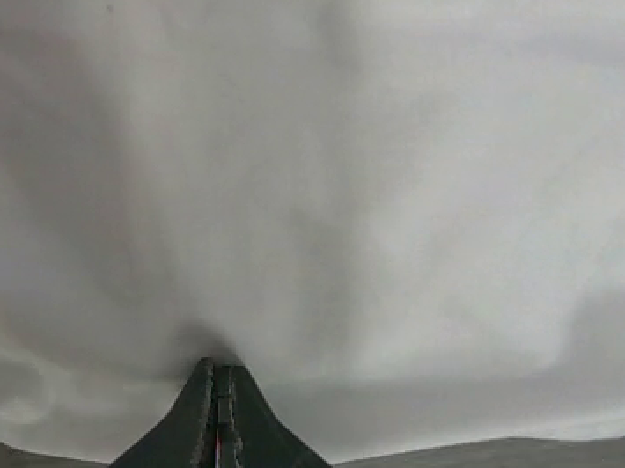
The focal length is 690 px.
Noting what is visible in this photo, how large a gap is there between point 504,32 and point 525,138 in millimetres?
21

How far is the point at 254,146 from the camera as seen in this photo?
13.2 centimetres

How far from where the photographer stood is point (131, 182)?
12.9 cm

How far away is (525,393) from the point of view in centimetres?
15.6

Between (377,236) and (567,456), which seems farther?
(567,456)

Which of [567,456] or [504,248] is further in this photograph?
[567,456]

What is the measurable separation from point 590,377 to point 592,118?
0.184ft

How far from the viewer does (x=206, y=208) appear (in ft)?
0.44

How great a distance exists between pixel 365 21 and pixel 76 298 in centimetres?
7.6

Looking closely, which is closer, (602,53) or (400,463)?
(602,53)

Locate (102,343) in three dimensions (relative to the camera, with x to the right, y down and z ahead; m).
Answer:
(-0.044, 0.023, 0.139)

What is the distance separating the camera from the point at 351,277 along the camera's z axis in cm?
14.1

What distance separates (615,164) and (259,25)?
7.5 centimetres

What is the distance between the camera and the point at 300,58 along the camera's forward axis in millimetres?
128

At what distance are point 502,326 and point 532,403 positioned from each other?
0.02m

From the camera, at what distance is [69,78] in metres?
0.12

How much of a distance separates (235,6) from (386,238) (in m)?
0.05

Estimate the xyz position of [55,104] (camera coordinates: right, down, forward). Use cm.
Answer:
(-4.6, -2.3, 12.3)

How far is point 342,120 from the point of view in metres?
0.13

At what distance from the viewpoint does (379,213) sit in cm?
13.8

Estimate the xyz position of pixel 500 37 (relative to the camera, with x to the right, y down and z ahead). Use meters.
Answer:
(0.034, -0.035, 0.132)
